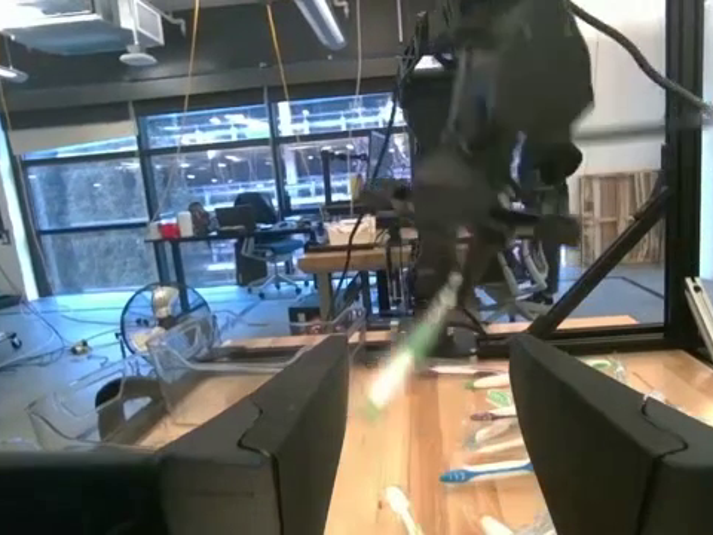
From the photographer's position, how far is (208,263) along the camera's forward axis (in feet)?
14.394

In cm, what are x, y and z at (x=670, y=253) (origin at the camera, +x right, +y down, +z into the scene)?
(45.4, -2.1, 65.8)

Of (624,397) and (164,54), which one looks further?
(164,54)

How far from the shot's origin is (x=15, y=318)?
14.847 ft

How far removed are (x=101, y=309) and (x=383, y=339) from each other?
444.7cm

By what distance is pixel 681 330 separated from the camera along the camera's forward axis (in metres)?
0.664

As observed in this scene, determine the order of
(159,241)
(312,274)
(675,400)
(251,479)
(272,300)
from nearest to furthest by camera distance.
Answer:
(251,479)
(675,400)
(312,274)
(272,300)
(159,241)

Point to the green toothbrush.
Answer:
(413, 345)

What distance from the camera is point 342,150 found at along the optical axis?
4.406m

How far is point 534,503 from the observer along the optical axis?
389mm

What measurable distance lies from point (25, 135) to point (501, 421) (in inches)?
220.38

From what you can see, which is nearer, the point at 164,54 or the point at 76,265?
the point at 164,54

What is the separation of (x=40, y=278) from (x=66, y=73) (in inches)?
78.59

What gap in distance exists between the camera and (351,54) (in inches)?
169.07

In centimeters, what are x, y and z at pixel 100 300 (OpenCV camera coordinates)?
(-245.1, 32.3, 480.0)

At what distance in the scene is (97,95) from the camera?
468.8 cm

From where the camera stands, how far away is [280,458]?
0.190 feet

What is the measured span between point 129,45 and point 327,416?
17.144 feet
